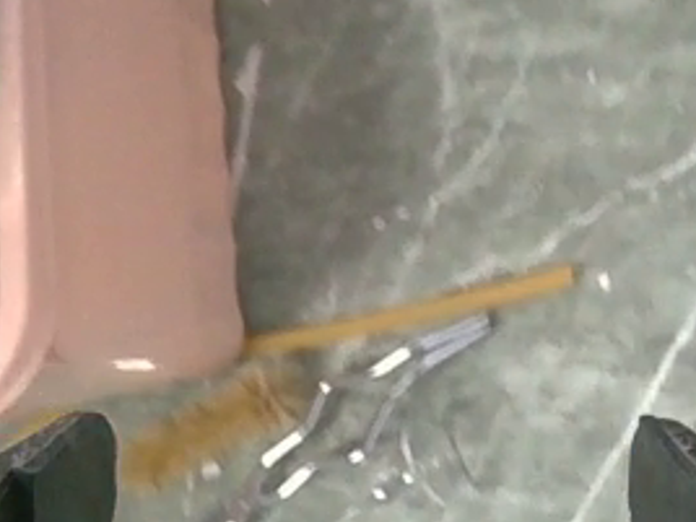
What's the z-distance of the spot at (172, 48) from the camera? Use millimeters. Digits only. 435
What distance separates the spot at (146, 76) from the camera? Use millimeters. Digits only. 411
Is the camera closer to the spot at (686, 136) than to the spot at (229, 263)? yes
Is the spot at (375, 286) at less than 1000 millimetres from the camera? yes
What's the z-distance of the spot at (593, 310) from the camera? Use millimeters. Digits only. 392
At what distance from the camera does the spot at (551, 323) appear? Use millimeters. Digits only. 399
Estimate the real-world distance between the spot at (686, 136) and the spot at (172, 48). Use millimeters. Digits only. 194
how far is the spot at (375, 286) from the spot at (551, 323) in real life
Use millimeters. Digits only. 73
